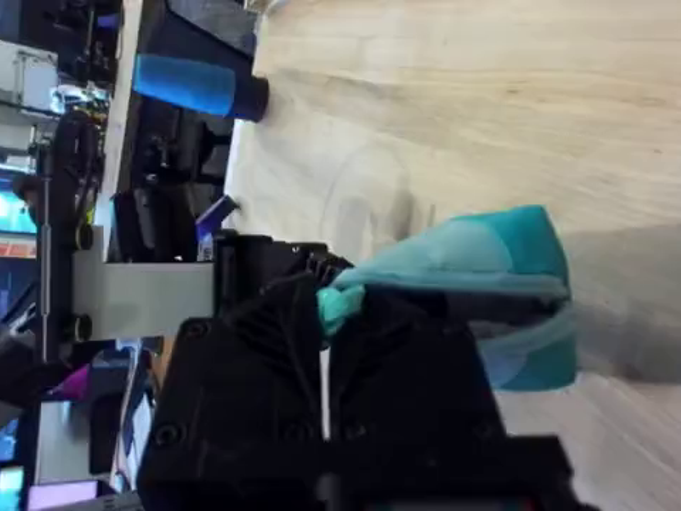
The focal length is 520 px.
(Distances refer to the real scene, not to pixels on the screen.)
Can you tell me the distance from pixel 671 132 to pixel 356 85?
360mm

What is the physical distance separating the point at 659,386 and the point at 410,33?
37.1 cm

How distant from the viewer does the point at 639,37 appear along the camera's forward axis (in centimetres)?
30.2

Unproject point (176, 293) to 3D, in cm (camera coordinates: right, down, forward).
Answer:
(-12.7, 2.9, 39.8)

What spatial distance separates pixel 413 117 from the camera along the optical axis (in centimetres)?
48.2

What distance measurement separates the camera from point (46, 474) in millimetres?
2764

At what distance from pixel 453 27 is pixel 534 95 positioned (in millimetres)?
122

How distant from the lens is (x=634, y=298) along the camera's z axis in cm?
29.2

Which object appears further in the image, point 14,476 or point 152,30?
point 14,476

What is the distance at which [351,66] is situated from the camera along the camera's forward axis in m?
0.594

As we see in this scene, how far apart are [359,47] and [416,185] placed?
208mm

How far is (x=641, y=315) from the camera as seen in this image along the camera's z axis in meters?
0.288

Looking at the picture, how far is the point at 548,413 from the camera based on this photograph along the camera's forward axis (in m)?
0.333

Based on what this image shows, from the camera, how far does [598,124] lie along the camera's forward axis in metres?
0.320

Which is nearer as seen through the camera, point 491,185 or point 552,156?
point 552,156

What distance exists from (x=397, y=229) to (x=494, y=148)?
12.9 cm

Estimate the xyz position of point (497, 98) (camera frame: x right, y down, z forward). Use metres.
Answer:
(0.118, -0.118, 0.394)

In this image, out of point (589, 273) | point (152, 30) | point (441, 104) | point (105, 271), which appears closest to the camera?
point (589, 273)

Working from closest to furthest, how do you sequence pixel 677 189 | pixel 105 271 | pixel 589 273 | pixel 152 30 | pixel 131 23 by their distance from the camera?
1. pixel 677 189
2. pixel 589 273
3. pixel 105 271
4. pixel 152 30
5. pixel 131 23

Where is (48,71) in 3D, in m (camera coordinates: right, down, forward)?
(-2.897, -1.829, 5.007)

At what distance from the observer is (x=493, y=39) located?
402mm

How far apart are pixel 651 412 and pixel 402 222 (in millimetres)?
257
